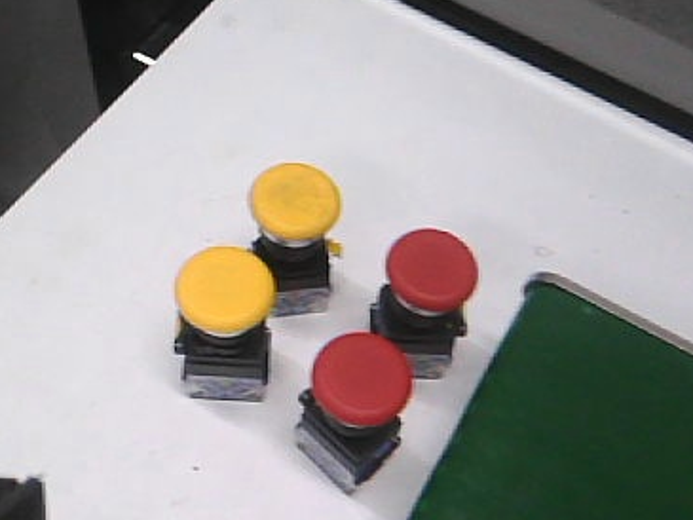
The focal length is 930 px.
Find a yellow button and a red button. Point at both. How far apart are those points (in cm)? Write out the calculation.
Yellow button: at (221, 287), depth ≈ 35.3 cm
Red button: at (361, 372), depth ≈ 34.5 cm
Difference in the image plane ≈ 6.2 cm
Depth difference = 35.3 - 34.5 = 0.8 cm
Distance = √(difference in the image plane² + depth difference²) = √(6.2² + 0.8²) = 6.3 cm
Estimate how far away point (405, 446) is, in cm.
41.0
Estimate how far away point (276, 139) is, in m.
0.489
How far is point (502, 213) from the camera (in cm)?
48.4
